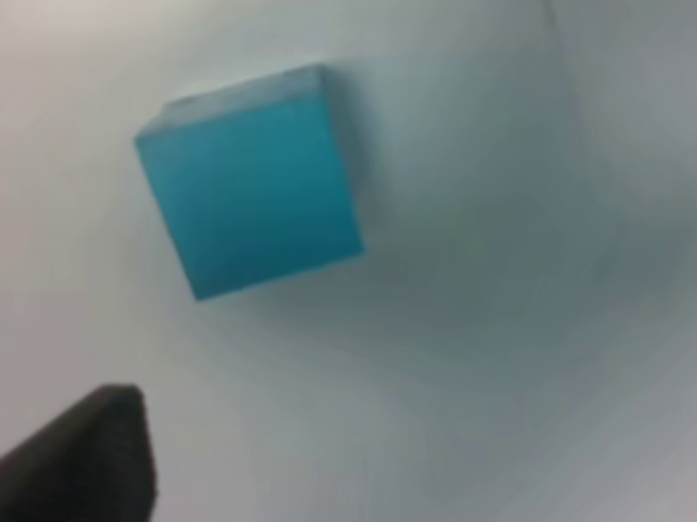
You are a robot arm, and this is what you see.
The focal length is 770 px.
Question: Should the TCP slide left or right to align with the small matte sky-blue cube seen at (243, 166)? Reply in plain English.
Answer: With respect to the fingers, the small matte sky-blue cube seen at (243, 166) is located on the left.

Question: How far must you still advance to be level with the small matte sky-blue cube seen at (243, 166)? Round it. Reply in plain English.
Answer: The remaining forward travel before the fingers are even with the small matte sky-blue cube seen at (243, 166) is 6 cm.

